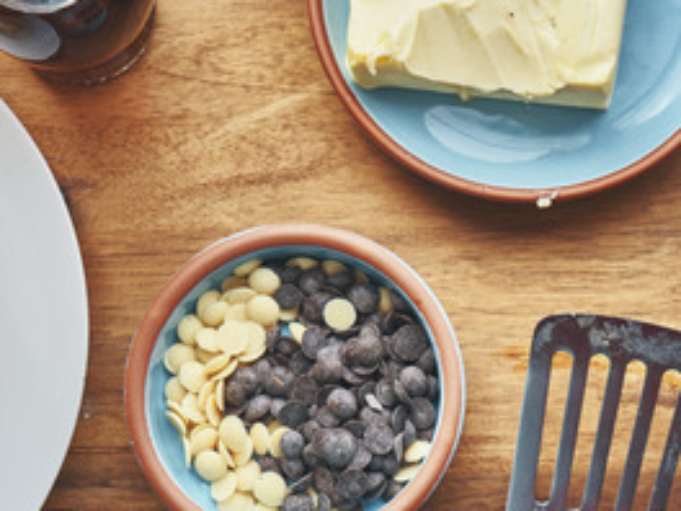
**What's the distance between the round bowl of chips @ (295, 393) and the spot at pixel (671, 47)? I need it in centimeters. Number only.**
18.6

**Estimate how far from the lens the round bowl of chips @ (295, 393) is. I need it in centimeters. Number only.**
64.7

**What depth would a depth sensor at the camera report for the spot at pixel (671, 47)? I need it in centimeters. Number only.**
65.6

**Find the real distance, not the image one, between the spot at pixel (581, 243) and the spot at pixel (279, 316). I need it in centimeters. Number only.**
11.3

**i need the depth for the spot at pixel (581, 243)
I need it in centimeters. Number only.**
66.2

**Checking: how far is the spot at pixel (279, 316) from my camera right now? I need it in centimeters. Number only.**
64.5

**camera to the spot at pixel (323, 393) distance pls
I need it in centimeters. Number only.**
64.9

